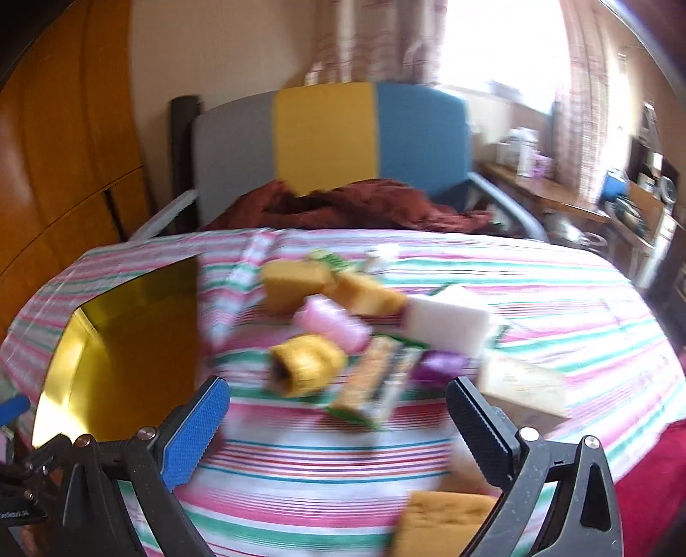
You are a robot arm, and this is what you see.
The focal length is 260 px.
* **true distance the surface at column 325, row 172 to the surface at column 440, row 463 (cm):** 94
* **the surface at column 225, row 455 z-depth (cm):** 19
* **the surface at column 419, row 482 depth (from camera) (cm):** 17
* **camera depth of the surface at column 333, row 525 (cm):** 14
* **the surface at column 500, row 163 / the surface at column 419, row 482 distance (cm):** 142
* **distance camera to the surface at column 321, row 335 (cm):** 25
